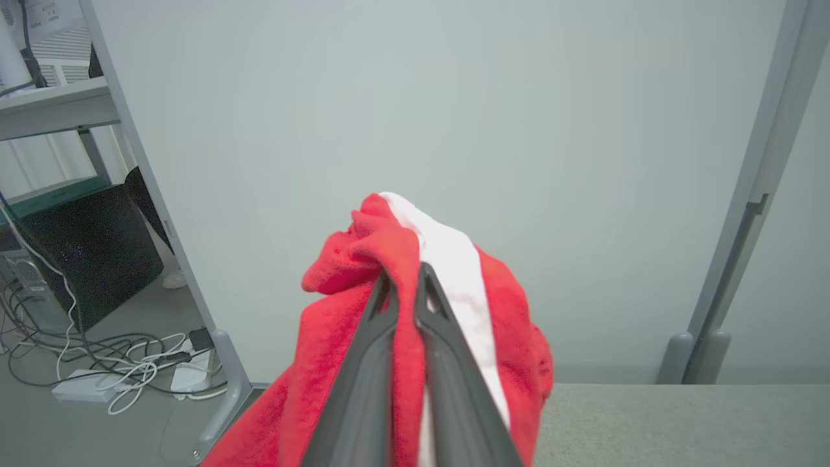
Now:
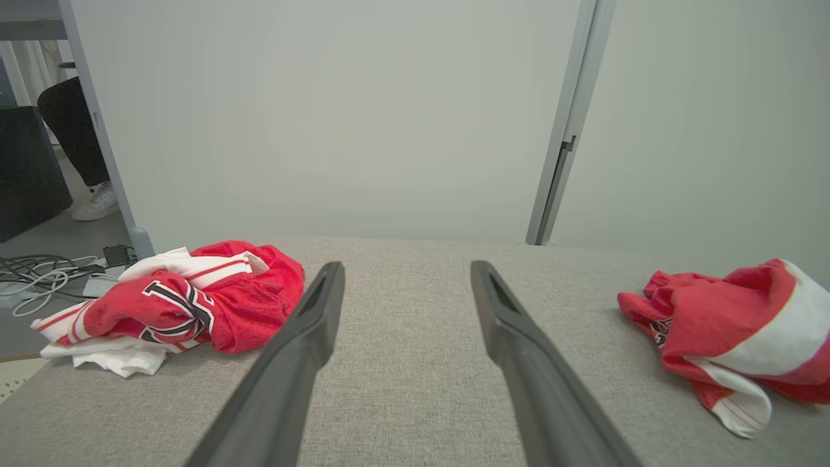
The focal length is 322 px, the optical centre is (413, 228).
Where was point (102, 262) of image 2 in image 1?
[189, 346]
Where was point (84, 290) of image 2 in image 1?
[172, 383]
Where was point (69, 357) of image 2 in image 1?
out of view
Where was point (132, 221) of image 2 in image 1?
[211, 321]
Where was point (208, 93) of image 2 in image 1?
[279, 187]
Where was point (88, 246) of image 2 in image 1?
[176, 320]
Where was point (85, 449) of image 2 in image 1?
out of view
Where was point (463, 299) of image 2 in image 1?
out of view
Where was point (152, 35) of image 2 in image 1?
[212, 129]
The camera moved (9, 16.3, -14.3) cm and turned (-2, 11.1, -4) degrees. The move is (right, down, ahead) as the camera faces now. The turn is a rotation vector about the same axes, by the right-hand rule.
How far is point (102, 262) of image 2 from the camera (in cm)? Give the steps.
Same point in image 1: (189, 346)
Lens distortion: too large to triangulate
Estimated depth ≈ 98.7 cm
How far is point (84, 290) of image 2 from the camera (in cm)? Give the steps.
Same point in image 1: (172, 383)
Lens distortion: too large to triangulate
Estimated depth ≈ 86.3 cm
